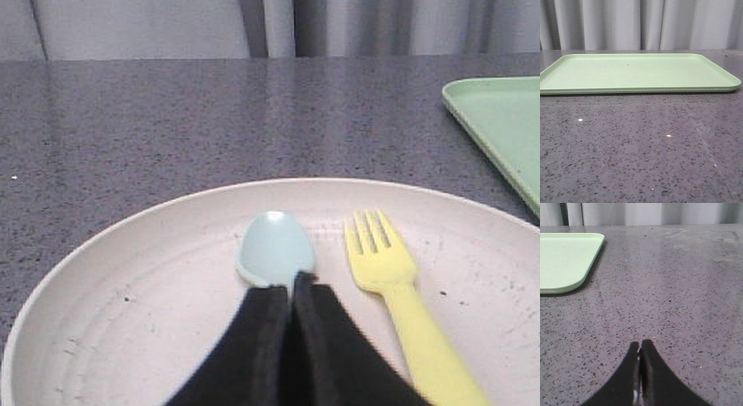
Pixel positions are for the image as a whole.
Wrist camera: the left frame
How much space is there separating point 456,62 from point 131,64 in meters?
0.304

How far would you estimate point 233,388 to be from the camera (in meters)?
0.083

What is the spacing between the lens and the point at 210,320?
0.841 feet

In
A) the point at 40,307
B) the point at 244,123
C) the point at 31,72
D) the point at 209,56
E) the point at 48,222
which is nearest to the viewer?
the point at 40,307

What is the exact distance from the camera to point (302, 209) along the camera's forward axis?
0.307m

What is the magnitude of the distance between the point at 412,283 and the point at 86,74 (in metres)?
0.420

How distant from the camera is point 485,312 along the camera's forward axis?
10.03 inches

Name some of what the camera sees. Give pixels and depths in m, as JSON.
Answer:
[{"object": "fork", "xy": [413, 320], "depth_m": 0.240}, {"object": "spoon", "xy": [274, 248], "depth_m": 0.285}, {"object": "plate", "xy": [127, 328], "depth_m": 0.249}]

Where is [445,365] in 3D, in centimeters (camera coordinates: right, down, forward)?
(5.8, 5.3, 21.7)

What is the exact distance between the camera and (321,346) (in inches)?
3.77

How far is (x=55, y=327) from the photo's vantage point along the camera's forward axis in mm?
228

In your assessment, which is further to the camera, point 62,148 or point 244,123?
point 244,123

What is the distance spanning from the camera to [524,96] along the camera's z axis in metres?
0.491

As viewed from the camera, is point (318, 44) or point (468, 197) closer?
point (468, 197)

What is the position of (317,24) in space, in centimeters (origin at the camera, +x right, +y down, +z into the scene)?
(4.6, -17.4, 63.4)

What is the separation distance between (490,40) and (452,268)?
444mm

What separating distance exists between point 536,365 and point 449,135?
0.228m

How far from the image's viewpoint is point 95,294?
251mm
